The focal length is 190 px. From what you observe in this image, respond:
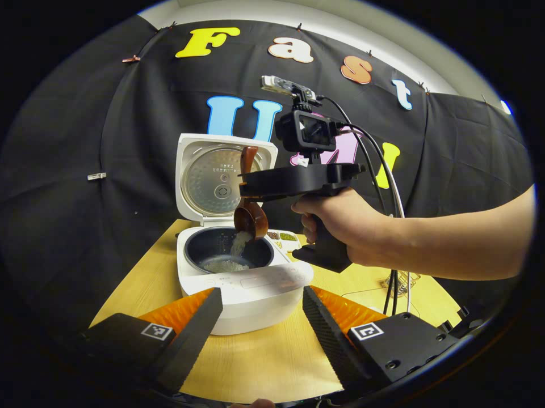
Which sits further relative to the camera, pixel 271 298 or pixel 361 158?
pixel 361 158

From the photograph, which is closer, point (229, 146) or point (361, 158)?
point (229, 146)

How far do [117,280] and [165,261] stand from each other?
0.594 metres

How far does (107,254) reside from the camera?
59.5 centimetres

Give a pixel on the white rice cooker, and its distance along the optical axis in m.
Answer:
(247, 289), 0.227 m

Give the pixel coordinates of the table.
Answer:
(264, 362)

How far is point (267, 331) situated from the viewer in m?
0.297

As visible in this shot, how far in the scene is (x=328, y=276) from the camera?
53.2 centimetres

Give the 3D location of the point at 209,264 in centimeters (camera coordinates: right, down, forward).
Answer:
(-16.4, 18.1, 43.2)

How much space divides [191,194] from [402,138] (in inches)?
44.32

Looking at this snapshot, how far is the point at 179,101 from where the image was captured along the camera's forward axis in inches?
22.84

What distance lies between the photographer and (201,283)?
216 mm

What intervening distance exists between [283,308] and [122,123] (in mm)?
988

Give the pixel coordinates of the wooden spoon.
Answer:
(251, 216)

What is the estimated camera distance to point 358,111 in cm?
71.7

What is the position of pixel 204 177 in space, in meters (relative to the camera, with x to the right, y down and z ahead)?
(-0.155, -0.069, 0.389)

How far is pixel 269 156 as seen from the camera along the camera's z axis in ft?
1.384

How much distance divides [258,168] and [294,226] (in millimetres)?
518

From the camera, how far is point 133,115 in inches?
21.29

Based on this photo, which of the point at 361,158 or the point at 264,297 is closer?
the point at 264,297
